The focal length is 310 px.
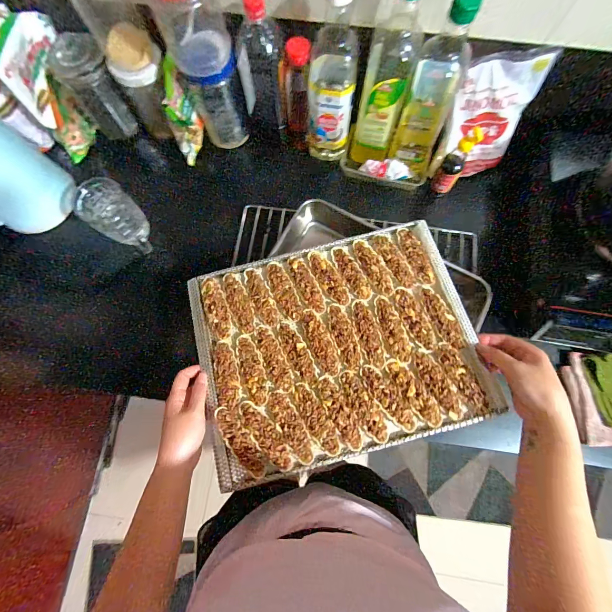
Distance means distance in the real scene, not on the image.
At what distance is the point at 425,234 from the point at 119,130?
0.65 metres

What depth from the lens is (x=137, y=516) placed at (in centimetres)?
35.1

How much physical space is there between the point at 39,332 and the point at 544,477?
100.9cm

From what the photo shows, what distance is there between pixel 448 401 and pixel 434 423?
0.120ft

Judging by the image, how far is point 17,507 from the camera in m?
0.90

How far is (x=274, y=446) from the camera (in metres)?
0.41

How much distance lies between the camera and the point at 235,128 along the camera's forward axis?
62.8 centimetres

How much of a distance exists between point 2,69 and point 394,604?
81.3cm

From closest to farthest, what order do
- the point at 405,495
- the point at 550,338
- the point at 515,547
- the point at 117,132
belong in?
the point at 515,547 < the point at 550,338 < the point at 117,132 < the point at 405,495

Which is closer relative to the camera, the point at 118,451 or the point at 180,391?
the point at 180,391

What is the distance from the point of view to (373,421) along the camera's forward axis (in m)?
0.42

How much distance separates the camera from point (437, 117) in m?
0.53

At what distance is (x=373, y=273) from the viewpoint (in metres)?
0.48

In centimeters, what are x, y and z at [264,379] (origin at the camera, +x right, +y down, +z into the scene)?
(-6.0, 10.5, 44.4)

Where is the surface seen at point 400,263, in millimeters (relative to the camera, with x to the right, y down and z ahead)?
(147, -66, 484)

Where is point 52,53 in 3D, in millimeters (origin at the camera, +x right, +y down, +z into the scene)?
(-443, -441, 545)

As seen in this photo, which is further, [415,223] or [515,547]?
[415,223]

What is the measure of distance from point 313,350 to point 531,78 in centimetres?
56.8

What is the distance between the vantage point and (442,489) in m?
1.23

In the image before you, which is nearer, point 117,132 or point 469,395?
point 469,395

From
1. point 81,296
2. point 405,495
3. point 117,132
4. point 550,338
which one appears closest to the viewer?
point 550,338

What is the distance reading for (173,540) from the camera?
1.171 ft

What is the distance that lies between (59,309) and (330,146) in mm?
743
